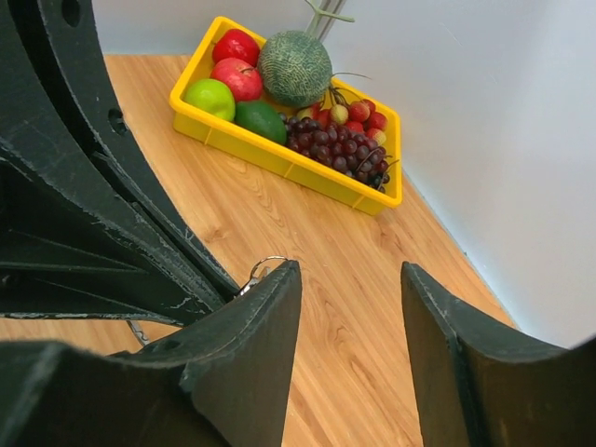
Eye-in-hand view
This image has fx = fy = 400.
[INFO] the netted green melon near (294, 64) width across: 4.4 inches
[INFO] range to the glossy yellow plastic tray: 21.5 inches
